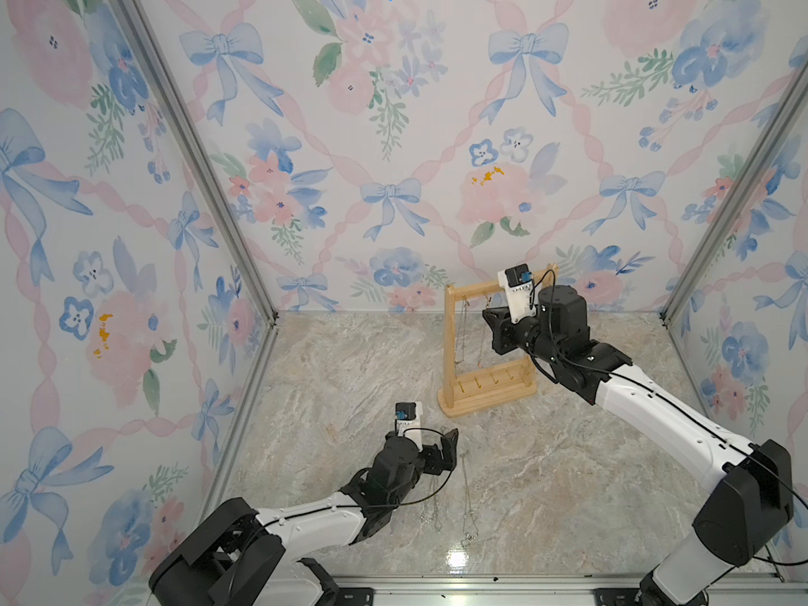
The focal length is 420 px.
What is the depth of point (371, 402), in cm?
104.4
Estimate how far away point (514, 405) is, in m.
1.038
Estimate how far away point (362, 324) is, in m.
1.212
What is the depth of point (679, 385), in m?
1.078
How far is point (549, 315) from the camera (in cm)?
61.0
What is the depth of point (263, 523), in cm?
47.7
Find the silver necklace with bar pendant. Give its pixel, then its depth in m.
(465, 301), 0.779 m
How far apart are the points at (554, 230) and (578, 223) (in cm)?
5.9
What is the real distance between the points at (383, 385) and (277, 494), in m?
0.349
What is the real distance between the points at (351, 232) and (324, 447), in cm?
53.8
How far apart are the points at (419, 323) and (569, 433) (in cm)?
51.7
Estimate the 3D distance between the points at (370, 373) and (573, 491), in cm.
57.2
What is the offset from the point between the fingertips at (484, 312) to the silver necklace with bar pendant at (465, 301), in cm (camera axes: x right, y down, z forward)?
-3.6, -1.9, -2.0
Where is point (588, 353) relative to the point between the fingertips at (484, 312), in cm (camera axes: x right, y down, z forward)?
13.4, 8.1, -19.3
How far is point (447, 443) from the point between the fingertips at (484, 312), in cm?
25.6
